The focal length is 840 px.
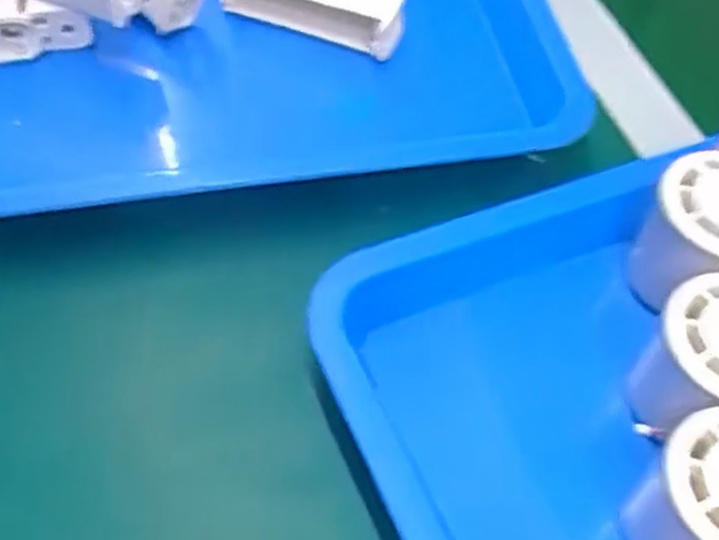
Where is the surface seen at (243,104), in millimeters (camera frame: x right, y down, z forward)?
(-72, -101, 520)

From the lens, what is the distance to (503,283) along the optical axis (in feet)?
1.257

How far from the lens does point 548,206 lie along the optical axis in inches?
15.25

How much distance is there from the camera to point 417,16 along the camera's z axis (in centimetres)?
56.6

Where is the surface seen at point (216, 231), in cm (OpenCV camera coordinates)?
(-7.1, -1.9, 41.9)

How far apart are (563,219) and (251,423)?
0.557 feet

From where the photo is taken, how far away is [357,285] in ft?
1.181

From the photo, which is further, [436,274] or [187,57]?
[187,57]

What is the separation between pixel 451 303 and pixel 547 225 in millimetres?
58

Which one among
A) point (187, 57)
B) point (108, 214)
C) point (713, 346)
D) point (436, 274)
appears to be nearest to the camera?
point (713, 346)

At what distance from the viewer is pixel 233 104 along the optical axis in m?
0.520

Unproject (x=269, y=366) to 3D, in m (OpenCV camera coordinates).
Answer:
(-0.040, 0.043, 0.374)

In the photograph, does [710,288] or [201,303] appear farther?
[201,303]

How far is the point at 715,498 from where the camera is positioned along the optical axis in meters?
0.280

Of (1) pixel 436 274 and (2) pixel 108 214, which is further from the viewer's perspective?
(2) pixel 108 214

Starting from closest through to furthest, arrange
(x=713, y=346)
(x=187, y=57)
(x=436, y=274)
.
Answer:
(x=713, y=346)
(x=436, y=274)
(x=187, y=57)

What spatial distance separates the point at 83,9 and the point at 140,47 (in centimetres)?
4.2

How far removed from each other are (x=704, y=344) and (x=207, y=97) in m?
0.329

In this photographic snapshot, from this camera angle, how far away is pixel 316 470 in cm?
34.5

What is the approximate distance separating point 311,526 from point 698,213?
0.207 m

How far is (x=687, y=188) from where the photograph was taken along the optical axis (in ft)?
1.175

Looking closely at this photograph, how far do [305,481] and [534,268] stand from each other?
14.2 centimetres

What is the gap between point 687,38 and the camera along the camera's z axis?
122.6 centimetres
